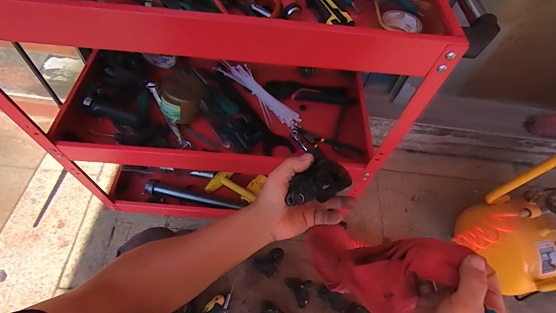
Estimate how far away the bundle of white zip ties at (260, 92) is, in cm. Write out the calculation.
Opposite edges: (221, 60), (293, 129)
Real size ≈ 25.4 cm
Size in the image = sqrt((293 - 221)^2 + (129 - 60)^2) = 100 px
Focal length ≈ 300 px
Distance = focal length * real size / size in the image = 300 * 25.4 / 100 = 76.2 cm
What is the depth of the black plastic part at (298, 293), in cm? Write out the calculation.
Opposite edges: (299, 278), (299, 307)
Real size ≈ 8.4 cm
Size in the image = 307 - 278 = 29 px
Distance = focal length * real size / size in the image = 300 * 8.4 / 29 = 86.9 cm
